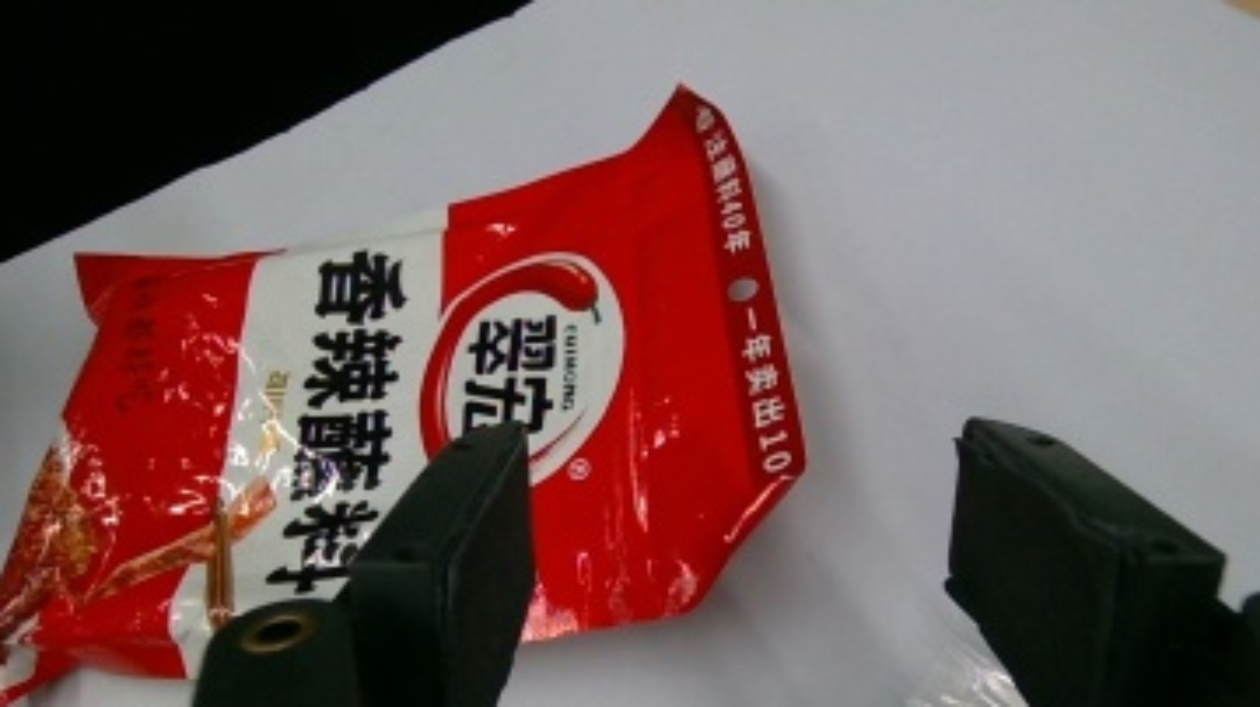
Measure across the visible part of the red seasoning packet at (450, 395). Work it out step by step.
Real span ≈ 20.1 cm
Edges: (36, 476), (778, 332)
Span in pixels = √((778 - 36)² + (476 - 332)²) = 756 px
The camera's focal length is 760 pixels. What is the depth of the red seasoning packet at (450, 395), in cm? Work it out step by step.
Distance = focal length × real span / span in pixels = 760 × 20.1 / 756 = 20.2 cm
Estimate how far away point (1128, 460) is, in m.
0.178
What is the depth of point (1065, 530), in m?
0.074
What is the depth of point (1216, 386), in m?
0.183
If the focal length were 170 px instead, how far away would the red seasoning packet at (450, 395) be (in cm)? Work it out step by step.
Distance = focal length × real span / span in pixels = 170 × 20.1 / 756 = 4.5 cm
